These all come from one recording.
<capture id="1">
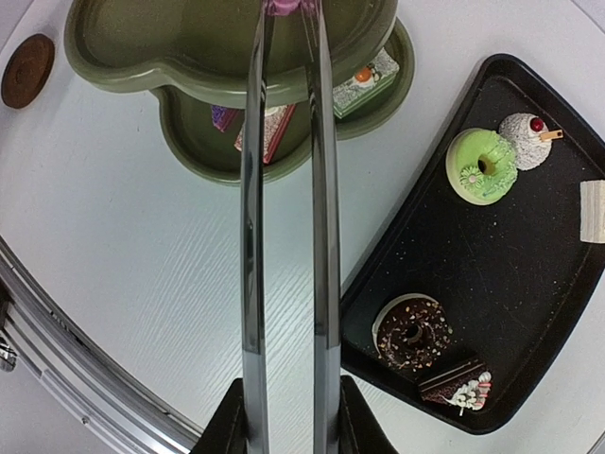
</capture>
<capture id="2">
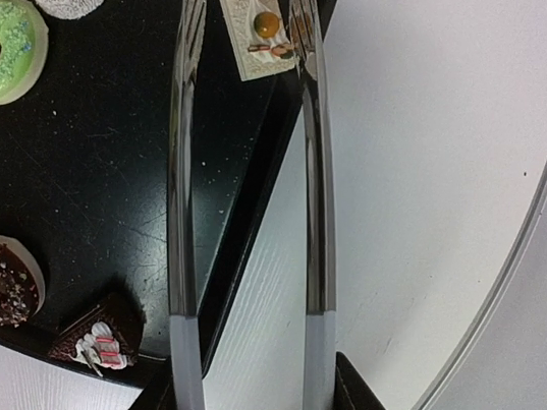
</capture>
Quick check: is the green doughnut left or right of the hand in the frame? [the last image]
Left.
